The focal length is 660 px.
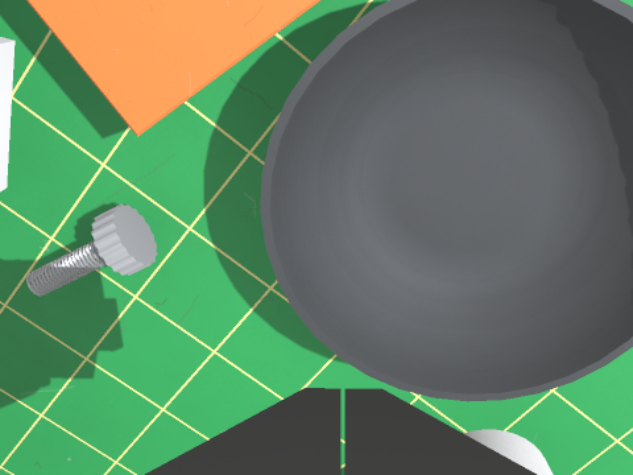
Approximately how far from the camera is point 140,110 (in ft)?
0.646

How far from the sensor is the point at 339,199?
22.6cm

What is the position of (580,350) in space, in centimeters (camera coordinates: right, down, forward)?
(8.9, 3.8, 21.8)

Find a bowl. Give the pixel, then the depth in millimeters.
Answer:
(491,191), 226 millimeters

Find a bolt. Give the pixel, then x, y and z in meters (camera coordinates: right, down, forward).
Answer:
[111,246], at (-0.069, 0.003, 0.225)

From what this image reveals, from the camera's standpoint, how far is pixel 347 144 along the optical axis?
0.219 metres

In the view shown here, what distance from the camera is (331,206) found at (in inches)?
8.86

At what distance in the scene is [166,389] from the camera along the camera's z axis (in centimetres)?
27.5

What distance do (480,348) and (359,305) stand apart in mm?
46

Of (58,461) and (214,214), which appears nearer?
(214,214)

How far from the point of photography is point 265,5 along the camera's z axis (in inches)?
7.18

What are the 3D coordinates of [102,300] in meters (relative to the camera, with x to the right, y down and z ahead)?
(-0.084, 0.025, 0.261)

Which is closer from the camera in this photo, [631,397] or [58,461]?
[631,397]

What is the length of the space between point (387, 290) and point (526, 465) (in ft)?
0.292

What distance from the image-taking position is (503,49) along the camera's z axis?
0.202 meters

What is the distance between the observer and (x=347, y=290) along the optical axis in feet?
0.753

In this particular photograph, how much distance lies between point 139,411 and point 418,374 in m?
0.126

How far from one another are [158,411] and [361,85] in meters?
0.164
